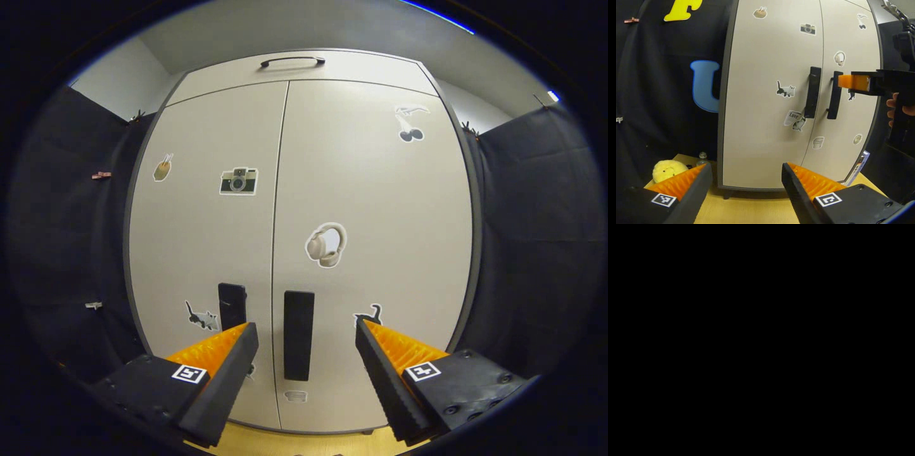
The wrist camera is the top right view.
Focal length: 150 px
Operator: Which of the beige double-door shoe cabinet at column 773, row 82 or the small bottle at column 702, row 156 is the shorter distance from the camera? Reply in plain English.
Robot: Of the beige double-door shoe cabinet at column 773, row 82 and the small bottle at column 702, row 156, nearest the camera position is the beige double-door shoe cabinet.
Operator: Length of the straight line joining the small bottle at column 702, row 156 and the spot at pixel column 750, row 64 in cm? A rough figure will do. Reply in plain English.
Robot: The spot at pixel column 750, row 64 lies at a distance from the small bottle at column 702, row 156 of about 44 centimetres.
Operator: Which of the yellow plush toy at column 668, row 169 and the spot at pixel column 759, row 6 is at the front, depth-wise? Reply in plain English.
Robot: Between the spot at pixel column 759, row 6 and the yellow plush toy at column 668, row 169, the nearer to the camera turns out to be the spot at pixel column 759, row 6.
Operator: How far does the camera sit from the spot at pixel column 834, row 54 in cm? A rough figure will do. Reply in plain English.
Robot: The spot at pixel column 834, row 54 lies at roughly 36 centimetres from the camera.
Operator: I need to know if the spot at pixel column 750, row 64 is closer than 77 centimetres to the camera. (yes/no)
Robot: yes
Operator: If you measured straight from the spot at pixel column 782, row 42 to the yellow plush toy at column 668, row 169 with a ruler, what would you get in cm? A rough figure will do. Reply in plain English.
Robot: Taking depth into account, the spot at pixel column 782, row 42 and the yellow plush toy at column 668, row 169 are 69 centimetres apart.
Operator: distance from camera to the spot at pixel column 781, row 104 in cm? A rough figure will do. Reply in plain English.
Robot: Measured from the camera, the spot at pixel column 781, row 104 is 38 centimetres away.
